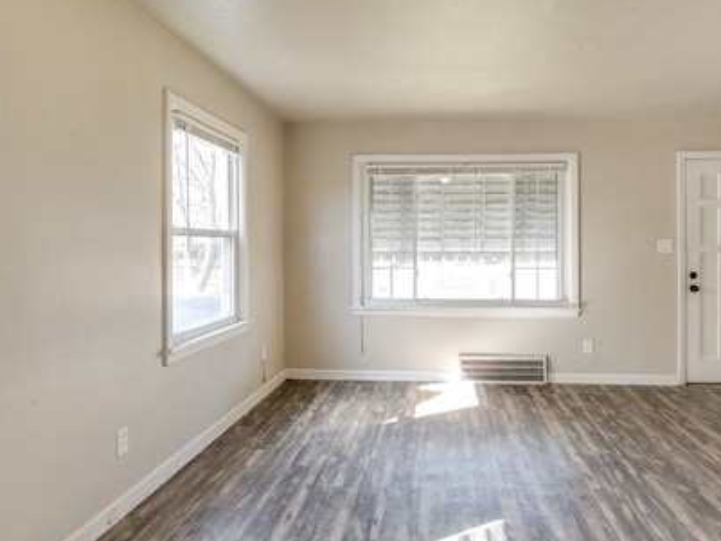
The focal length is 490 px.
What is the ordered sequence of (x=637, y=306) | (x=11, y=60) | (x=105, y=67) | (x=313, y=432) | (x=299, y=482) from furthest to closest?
(x=637, y=306) → (x=313, y=432) → (x=299, y=482) → (x=105, y=67) → (x=11, y=60)

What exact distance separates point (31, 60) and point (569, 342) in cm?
417

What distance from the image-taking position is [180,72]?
2.89m

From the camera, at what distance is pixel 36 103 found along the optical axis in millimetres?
1944

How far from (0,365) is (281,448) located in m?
1.74

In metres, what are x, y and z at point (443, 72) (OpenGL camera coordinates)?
(0.55, 1.30, -3.13)

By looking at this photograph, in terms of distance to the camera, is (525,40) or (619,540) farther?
(525,40)

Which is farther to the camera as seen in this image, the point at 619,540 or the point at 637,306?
the point at 637,306

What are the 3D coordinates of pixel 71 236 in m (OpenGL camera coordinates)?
(-1.15, 0.15, -2.14)

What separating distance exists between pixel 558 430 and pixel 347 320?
2.11 metres

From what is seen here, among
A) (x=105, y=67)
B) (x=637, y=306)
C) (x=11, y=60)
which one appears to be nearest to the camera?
(x=11, y=60)

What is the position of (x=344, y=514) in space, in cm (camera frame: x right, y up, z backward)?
(-6, -114, -240)

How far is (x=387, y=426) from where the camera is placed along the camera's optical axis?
11.5 feet

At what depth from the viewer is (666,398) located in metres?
3.86

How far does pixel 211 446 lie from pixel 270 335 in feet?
4.21

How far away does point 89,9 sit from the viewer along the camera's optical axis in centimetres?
219

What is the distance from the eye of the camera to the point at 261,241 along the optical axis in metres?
4.20

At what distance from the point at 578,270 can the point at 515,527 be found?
268 cm

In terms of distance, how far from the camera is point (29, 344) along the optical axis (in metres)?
1.95

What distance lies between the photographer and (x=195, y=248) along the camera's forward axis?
3.26m

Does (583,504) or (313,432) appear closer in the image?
(583,504)

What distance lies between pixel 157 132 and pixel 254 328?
180 cm

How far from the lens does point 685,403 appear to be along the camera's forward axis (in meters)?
3.71
